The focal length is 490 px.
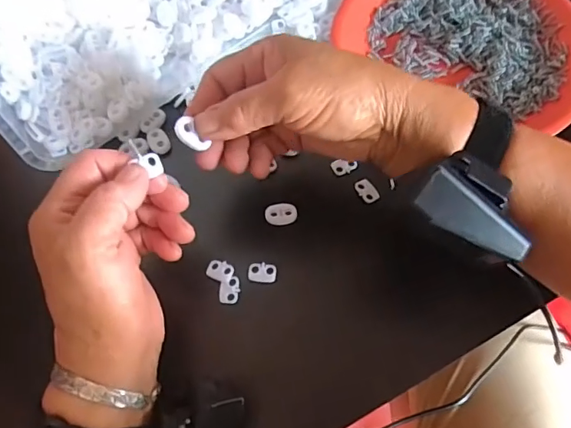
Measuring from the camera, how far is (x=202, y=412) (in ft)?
0.821

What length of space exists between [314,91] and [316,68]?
0.56 inches

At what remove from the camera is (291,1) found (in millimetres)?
393

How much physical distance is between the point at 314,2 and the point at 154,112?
0.510ft

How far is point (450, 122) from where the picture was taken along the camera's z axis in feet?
0.833

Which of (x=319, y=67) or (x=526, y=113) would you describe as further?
(x=526, y=113)

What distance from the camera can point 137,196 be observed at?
249 mm

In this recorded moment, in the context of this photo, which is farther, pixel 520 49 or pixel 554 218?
pixel 520 49

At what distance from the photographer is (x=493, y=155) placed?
25.2cm

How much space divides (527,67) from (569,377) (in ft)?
1.052

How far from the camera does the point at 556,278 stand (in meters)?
0.283

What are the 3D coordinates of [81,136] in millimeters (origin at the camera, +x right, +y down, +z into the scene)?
(-146, -55, 348)

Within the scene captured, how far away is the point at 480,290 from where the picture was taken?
356 millimetres

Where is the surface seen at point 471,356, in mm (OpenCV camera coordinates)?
(183, 140, 481)

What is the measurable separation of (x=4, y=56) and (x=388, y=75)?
0.873ft

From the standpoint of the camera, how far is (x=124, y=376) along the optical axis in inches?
9.35

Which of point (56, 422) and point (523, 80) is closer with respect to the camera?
point (56, 422)

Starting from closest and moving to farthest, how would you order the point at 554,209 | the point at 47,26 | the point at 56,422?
1. the point at 56,422
2. the point at 554,209
3. the point at 47,26

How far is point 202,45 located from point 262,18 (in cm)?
5.4

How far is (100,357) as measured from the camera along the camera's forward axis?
230 millimetres

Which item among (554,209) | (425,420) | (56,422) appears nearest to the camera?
(56,422)

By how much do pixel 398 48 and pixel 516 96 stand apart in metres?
0.100

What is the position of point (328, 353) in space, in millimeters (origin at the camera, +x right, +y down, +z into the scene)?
(35, 116, 403)
